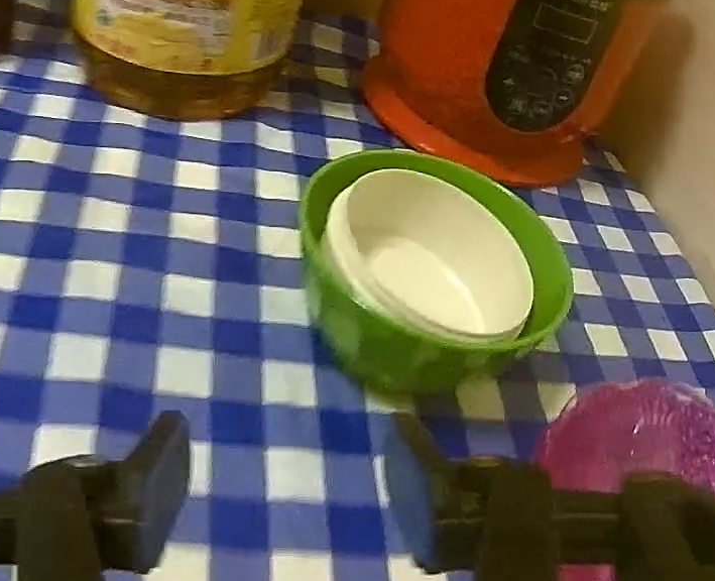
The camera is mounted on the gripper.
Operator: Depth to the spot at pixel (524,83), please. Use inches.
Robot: 20.2 inches
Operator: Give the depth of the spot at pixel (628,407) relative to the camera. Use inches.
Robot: 15.3 inches
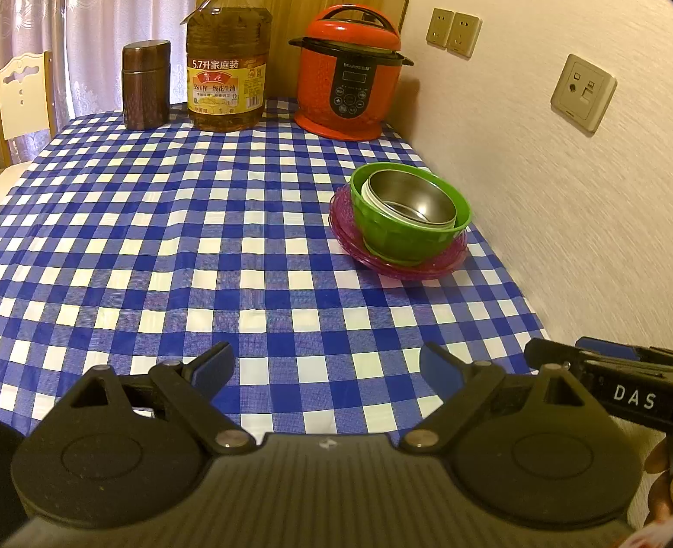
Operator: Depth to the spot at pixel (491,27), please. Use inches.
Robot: 15.5 inches
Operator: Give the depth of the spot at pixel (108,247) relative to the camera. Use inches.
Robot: 13.6 inches
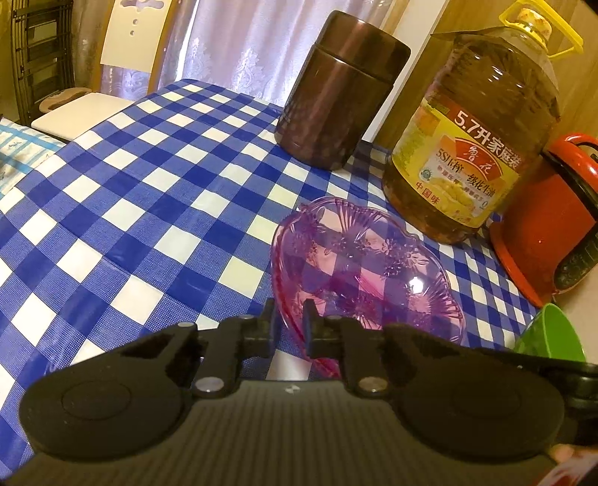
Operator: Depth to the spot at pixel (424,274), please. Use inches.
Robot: 10.2 inches
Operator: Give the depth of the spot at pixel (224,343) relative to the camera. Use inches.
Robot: 3.2 inches
